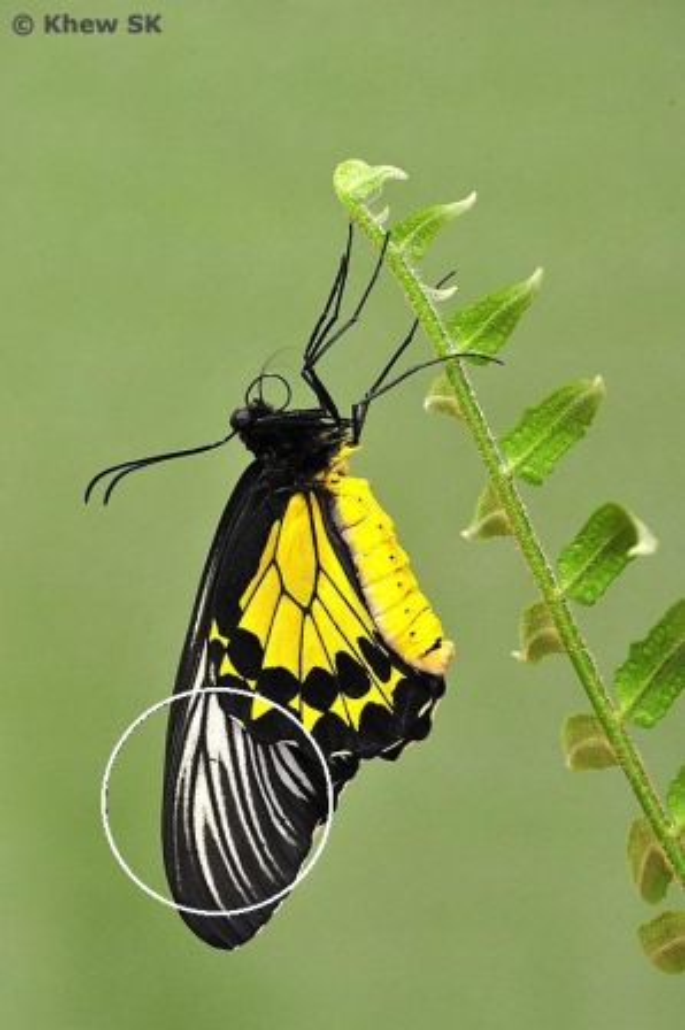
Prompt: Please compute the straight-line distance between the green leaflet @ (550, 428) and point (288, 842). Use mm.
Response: 106 mm

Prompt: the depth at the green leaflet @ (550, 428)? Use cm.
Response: About 33 cm from the camera.

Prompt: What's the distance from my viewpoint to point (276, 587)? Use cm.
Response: 40 cm from the camera.

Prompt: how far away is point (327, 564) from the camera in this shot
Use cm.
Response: Estimated at 39 cm.

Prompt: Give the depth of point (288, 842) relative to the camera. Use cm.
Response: 39 cm.

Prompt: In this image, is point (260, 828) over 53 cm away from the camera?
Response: No.

